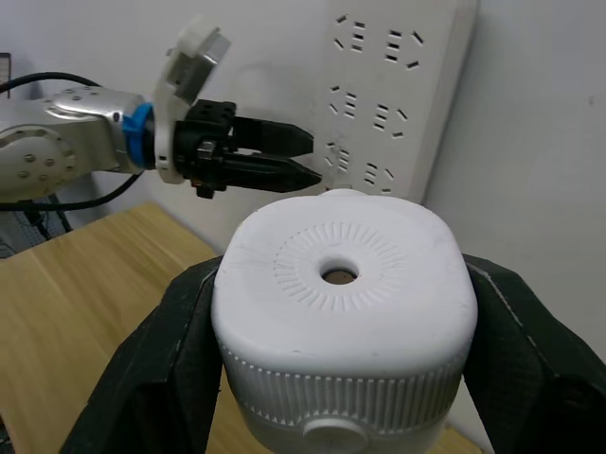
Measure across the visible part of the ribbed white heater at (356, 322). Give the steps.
Real size ≈ 4.9 cm
Opposite edges: (213, 322), (474, 322)
Size in pixels = 474 - 213 = 261 px
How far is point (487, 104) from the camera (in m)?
0.22
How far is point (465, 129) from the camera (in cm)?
23.4
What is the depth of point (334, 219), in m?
0.10
